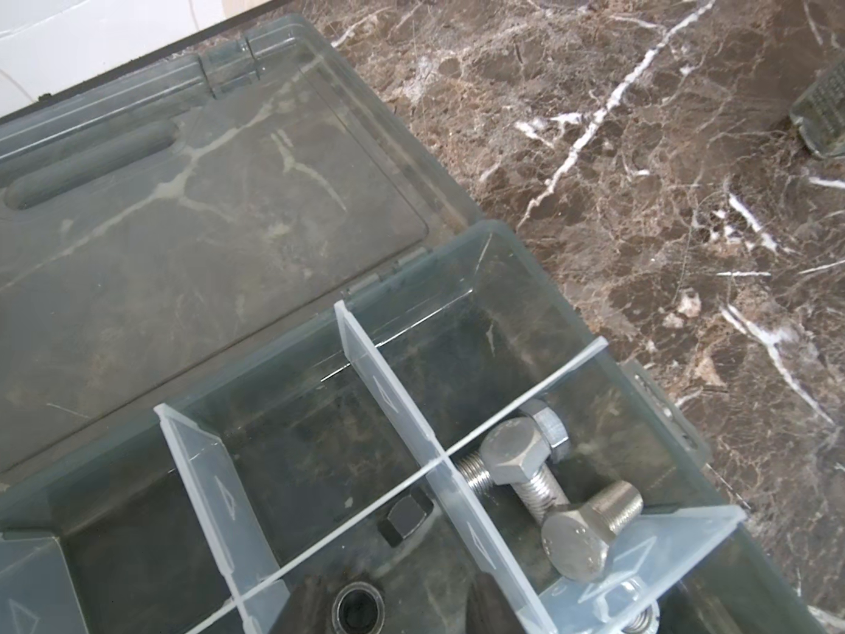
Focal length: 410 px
The black hex nut seen at (x=404, y=522) appears at a camera distance of 15.9 cm.
With respect to the gripper tips, the lateral displacement of the black hex nut seen at (x=404, y=522) is 0.4 cm to the right.
